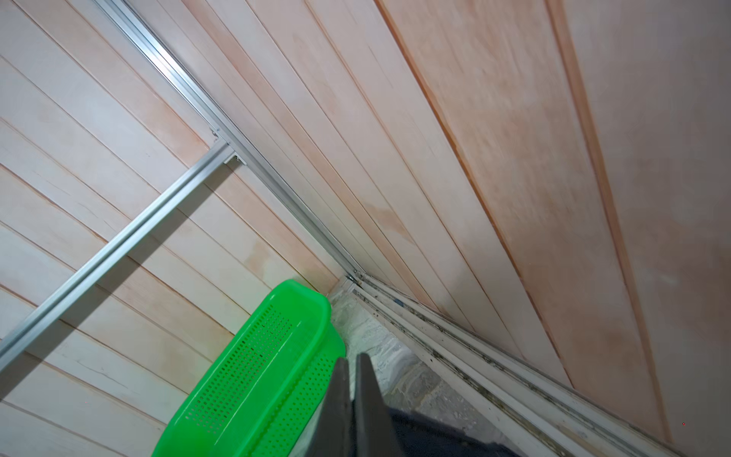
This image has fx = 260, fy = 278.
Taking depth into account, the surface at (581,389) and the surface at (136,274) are 26.8 inches apart.
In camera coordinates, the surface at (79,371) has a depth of 18.3 inches.
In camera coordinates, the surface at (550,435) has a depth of 9.4 inches.
